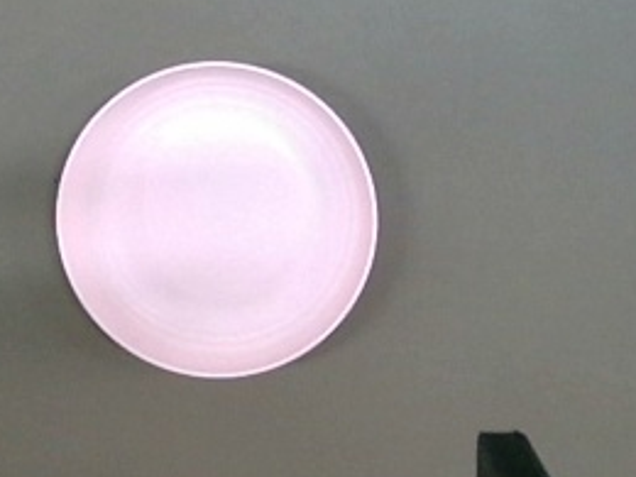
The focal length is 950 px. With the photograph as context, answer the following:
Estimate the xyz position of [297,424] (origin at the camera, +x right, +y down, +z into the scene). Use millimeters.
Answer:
(-14, 118, 632)

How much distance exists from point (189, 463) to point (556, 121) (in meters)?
0.322

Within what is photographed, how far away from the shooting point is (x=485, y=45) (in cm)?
58.0

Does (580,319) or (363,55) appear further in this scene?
(580,319)

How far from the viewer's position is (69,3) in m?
0.568

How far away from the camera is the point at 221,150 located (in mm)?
585

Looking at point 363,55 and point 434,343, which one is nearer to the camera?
point 363,55

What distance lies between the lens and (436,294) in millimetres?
615

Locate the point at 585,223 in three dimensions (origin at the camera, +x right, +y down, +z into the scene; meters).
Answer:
(0.167, -0.011, 0.607)

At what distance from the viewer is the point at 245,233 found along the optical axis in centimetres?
59.9

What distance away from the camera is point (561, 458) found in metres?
0.641

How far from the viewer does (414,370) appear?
0.626 metres

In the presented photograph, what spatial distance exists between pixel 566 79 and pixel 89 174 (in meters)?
0.300

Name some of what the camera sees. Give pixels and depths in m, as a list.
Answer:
- pale pink plate (216,216): 0.596 m

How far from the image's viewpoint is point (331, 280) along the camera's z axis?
1.966 feet

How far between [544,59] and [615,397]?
0.726ft

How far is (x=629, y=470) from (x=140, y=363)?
32.3 centimetres
